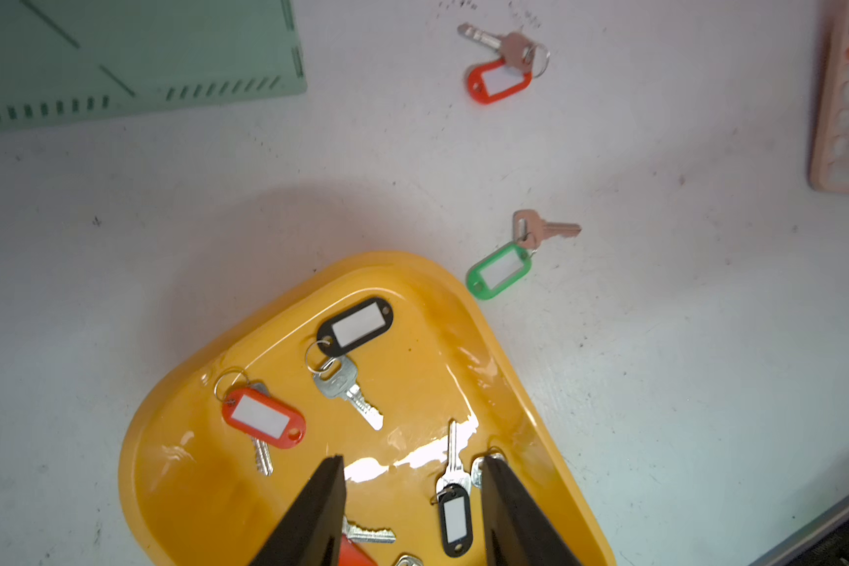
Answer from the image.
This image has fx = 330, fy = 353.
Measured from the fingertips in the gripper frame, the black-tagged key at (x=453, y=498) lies 1 inch to the right, 5 inches down and 3 inches forward.
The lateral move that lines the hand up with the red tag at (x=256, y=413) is 3 inches to the left.
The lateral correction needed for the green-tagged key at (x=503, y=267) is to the right.
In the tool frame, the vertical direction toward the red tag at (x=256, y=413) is down.
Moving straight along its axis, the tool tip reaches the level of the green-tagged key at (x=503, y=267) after 6 inches.
